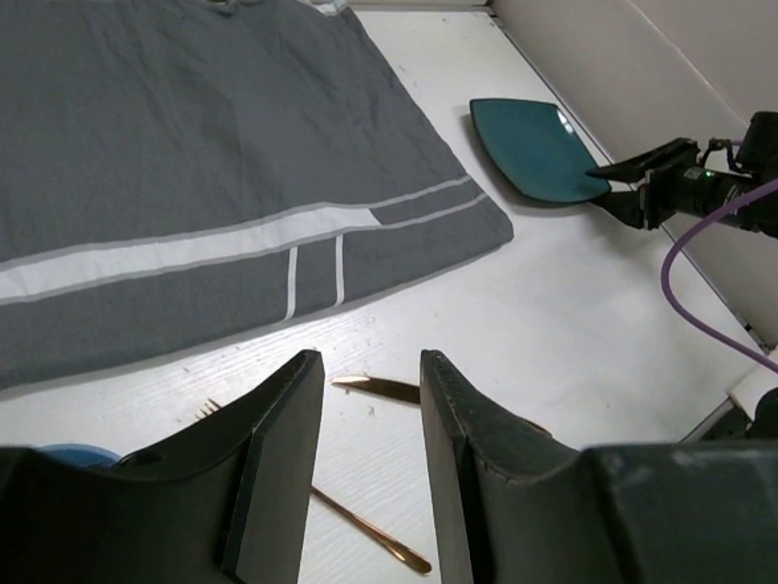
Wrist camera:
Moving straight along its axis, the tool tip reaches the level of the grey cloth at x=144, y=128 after 35.6 centimeters.
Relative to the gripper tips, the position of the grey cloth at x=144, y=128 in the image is higher.
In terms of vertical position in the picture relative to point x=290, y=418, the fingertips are further up.
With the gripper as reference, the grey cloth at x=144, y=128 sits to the left.
